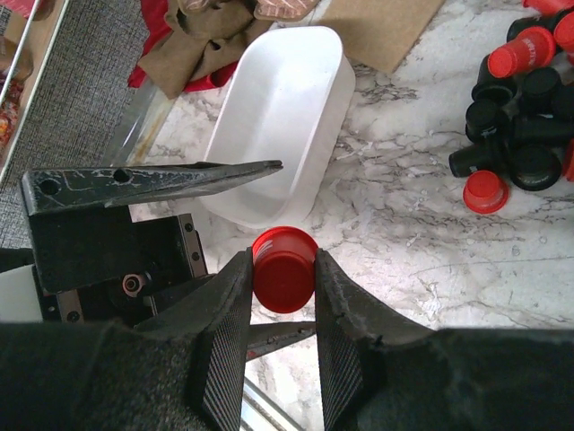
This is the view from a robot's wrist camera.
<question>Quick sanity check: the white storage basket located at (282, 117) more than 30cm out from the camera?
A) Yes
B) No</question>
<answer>A</answer>
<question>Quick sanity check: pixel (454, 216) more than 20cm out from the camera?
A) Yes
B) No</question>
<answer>A</answer>
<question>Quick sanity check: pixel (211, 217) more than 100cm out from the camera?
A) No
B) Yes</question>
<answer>A</answer>
